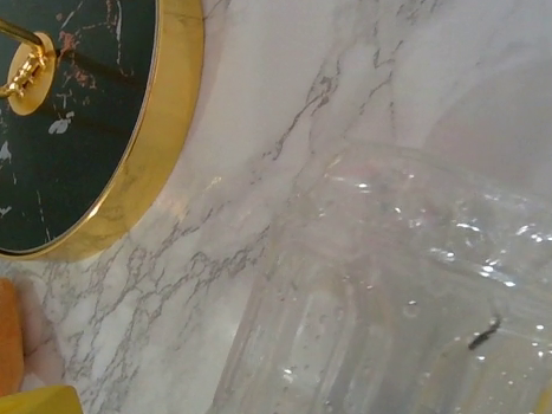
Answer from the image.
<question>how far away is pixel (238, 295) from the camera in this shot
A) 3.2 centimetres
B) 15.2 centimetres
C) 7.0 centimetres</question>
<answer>B</answer>
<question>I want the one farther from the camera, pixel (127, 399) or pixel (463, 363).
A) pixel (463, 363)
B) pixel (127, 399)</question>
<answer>B</answer>
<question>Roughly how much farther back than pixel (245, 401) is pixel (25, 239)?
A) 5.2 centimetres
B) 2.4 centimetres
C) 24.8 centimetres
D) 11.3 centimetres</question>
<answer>A</answer>
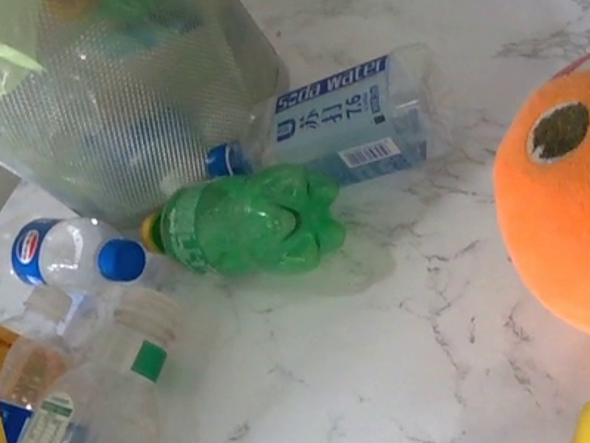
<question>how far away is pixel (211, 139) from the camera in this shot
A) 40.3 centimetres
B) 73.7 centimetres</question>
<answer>A</answer>
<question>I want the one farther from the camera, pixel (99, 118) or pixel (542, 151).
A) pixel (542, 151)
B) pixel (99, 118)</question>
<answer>B</answer>
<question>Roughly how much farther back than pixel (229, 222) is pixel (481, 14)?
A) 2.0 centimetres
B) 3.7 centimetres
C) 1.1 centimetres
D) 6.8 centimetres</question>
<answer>D</answer>
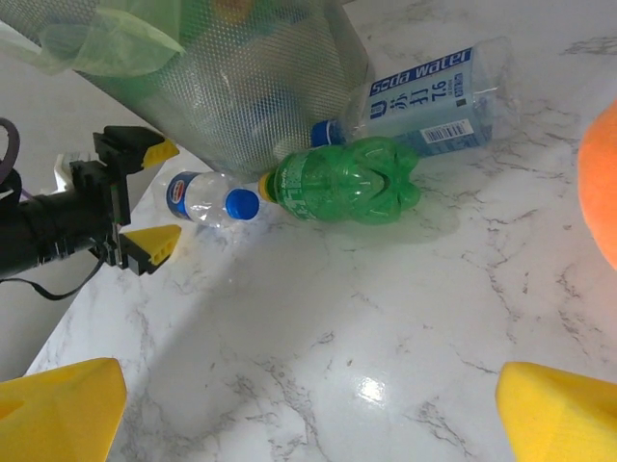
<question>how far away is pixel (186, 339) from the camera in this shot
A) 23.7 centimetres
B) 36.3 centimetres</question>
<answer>B</answer>
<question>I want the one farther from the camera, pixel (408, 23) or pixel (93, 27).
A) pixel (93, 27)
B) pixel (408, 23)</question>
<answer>B</answer>
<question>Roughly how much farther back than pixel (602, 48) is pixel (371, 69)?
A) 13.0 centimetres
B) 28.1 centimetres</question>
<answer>A</answer>
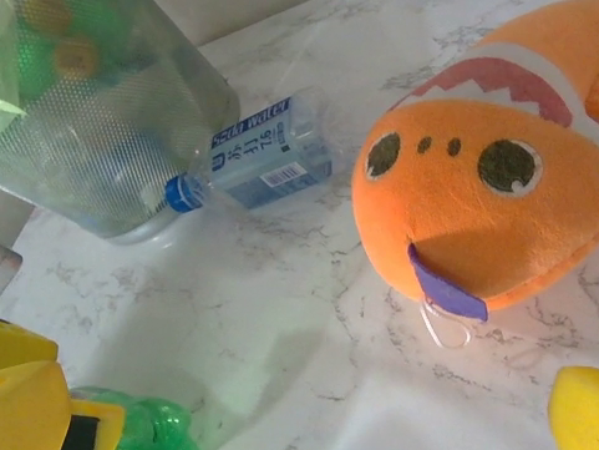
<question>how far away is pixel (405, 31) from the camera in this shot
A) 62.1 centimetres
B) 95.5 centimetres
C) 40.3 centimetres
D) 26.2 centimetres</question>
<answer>C</answer>
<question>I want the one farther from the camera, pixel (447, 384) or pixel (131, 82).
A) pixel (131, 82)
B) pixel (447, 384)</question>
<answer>A</answer>
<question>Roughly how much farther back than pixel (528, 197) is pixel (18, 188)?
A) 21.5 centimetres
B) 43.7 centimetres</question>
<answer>A</answer>
